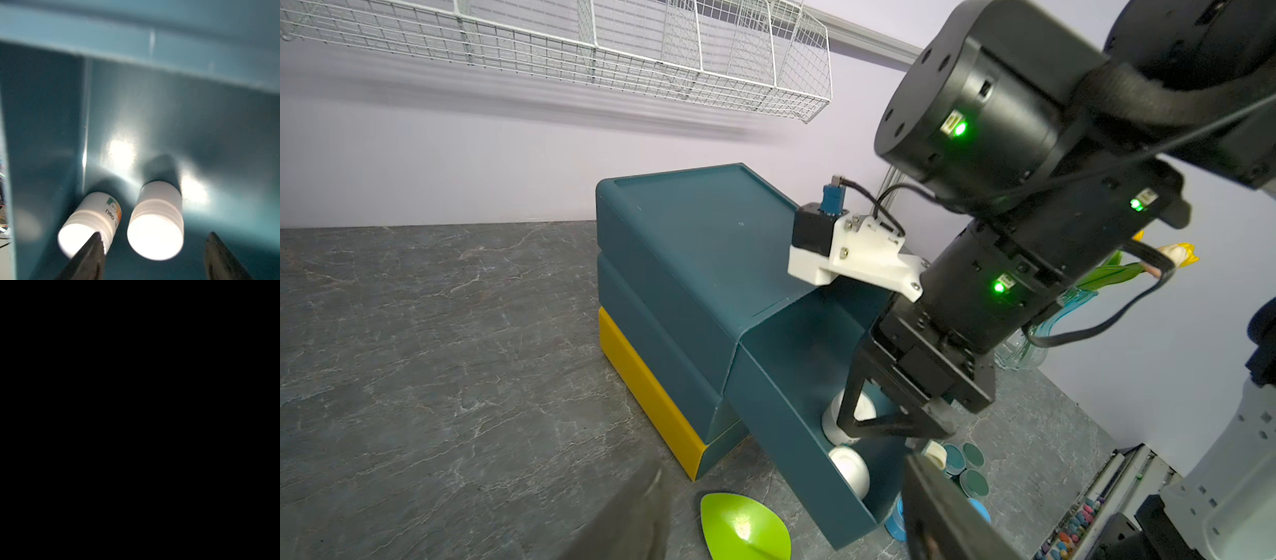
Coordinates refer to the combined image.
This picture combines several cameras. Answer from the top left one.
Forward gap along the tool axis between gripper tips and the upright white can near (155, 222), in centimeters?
about 1.0 cm
